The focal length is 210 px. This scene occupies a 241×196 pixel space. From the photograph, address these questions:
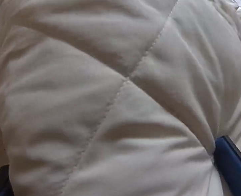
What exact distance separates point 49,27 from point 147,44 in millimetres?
41

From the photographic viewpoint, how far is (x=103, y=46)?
0.251ft

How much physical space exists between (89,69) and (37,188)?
0.048 meters

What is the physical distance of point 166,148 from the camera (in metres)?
0.076

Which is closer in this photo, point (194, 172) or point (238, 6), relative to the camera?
point (194, 172)

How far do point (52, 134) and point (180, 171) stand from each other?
0.165 ft

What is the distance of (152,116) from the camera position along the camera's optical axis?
7.7 centimetres

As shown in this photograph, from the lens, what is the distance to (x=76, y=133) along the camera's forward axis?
2.73 inches

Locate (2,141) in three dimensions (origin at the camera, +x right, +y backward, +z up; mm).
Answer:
(-104, -156, -39)

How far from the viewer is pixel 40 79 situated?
74mm

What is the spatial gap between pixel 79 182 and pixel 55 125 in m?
0.021

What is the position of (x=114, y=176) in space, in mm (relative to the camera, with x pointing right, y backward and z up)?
(-2, -67, -27)

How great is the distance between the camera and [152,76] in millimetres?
80

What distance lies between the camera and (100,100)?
0.072m

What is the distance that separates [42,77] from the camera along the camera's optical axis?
0.074 m
